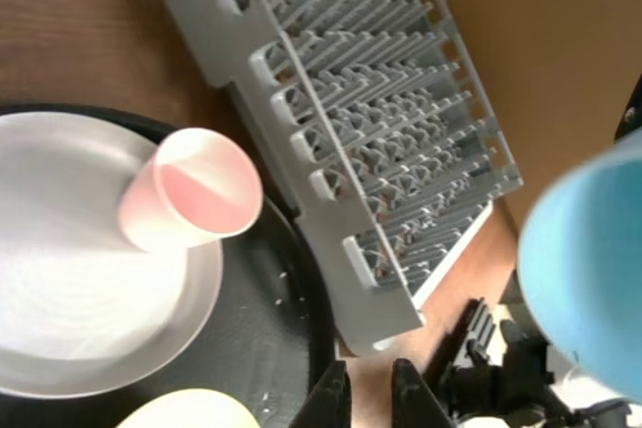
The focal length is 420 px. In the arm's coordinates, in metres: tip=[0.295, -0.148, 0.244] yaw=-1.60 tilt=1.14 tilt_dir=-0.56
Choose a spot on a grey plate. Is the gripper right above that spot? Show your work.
Grey plate: pixel (85, 310)
Where the gripper would land: (60, 409)
Offset right in the picture ~ -0.003 m
Offset up in the picture ~ 0.062 m
Picture right, in the arm's axes = (cos(yaw), sin(yaw)) = (cos(-1.60), sin(-1.60)) = (-0.029, -1.000)
Picture up, in the arm's axes = (-sin(yaw), cos(yaw)) = (1.000, -0.029)
Move = offset right * picture right + offset up * picture up = -0.003 * (-0.029, -1.000) + 0.062 * (1.000, -0.029) = (0.062, 0.001) m
New position = tip + move = (0.295, -0.148) + (0.062, 0.001) = (0.357, -0.147) m
Distance to move = sqrt(0.062**2 + 0.001**2) = 0.062 m
Lined up (within 0.02 m)? 0.062 >= 0.02, so no
